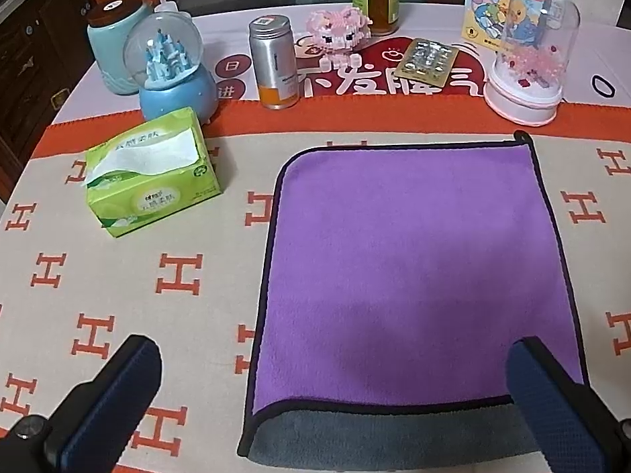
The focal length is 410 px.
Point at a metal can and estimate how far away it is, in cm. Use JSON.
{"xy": [273, 61], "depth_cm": 45.6}
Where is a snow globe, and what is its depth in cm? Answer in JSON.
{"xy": [174, 71], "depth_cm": 44.7}
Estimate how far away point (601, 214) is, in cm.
39.3
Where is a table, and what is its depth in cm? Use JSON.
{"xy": [617, 467], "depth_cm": 5.7}
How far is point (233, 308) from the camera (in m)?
0.358
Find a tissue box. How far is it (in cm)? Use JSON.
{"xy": [151, 172], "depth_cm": 37.4}
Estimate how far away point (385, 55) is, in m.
0.574
